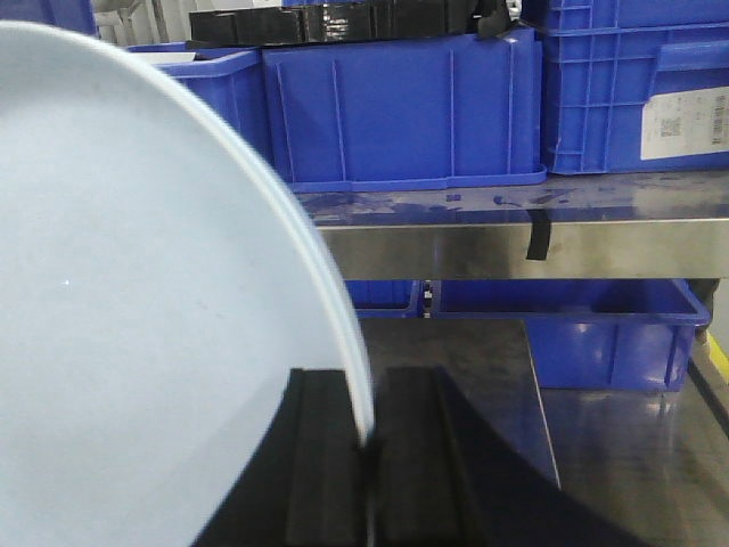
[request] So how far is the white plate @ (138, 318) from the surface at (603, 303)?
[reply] The distance is about 117.6 cm.
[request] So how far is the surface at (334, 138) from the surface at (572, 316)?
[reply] The distance is about 67.1 cm.
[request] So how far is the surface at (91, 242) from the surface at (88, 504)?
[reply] The distance is about 7.2 cm.
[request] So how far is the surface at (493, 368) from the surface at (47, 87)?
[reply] The distance is about 45.5 cm.
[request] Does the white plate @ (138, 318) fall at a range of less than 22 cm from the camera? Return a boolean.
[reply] true
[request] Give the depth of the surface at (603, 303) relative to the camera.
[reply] I'd estimate 117.8 cm.
